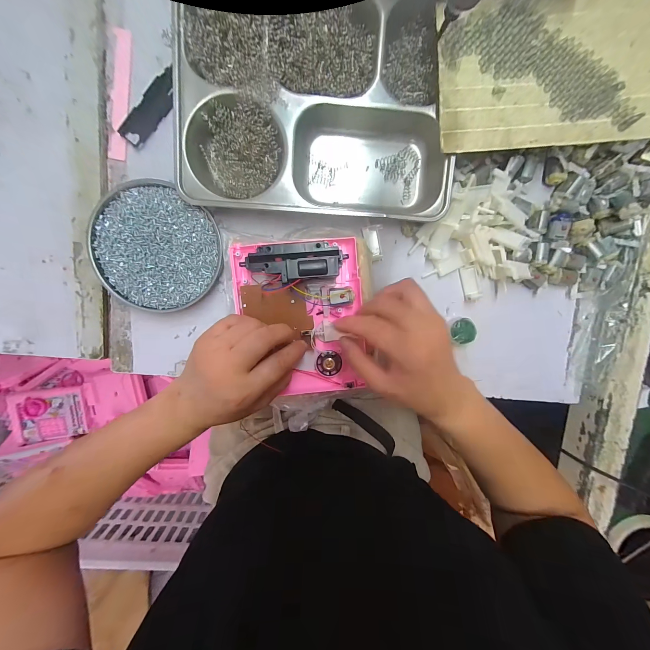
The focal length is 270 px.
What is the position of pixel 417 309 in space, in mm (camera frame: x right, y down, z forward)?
(78, -13, 229)

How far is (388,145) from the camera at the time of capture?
30.9 cm

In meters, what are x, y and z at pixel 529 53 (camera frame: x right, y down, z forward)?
(0.198, -0.263, 0.264)

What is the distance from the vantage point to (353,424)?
0.41 meters

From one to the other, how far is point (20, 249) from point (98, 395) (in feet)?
1.83

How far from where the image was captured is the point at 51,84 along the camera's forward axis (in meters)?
0.30

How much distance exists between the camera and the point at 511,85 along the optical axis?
0.27 metres

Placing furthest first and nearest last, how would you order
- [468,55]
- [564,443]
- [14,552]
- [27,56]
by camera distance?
[564,443] → [27,56] → [468,55] → [14,552]

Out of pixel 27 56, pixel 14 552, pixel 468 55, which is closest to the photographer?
pixel 14 552

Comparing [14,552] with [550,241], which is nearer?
[14,552]

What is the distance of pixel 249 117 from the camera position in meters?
0.27

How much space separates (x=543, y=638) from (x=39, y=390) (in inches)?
40.72

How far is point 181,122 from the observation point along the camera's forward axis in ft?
0.86

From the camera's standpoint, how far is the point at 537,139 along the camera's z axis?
0.28 meters

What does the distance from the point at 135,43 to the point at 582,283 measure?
0.57 metres

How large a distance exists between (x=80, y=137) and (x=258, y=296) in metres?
0.25

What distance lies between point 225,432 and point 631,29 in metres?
0.67

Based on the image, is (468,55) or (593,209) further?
(593,209)

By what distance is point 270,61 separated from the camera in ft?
0.85

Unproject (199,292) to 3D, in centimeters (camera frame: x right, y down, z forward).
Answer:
(-14.0, -3.6, 30.5)

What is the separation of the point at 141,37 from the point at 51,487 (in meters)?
0.45

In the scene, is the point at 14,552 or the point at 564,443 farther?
the point at 564,443

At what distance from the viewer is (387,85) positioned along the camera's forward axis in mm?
279
